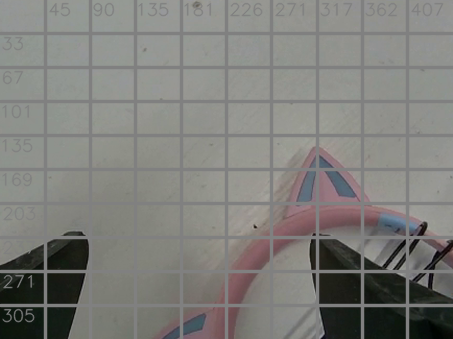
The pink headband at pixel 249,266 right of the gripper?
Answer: Yes
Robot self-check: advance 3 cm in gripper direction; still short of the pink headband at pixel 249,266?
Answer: Yes
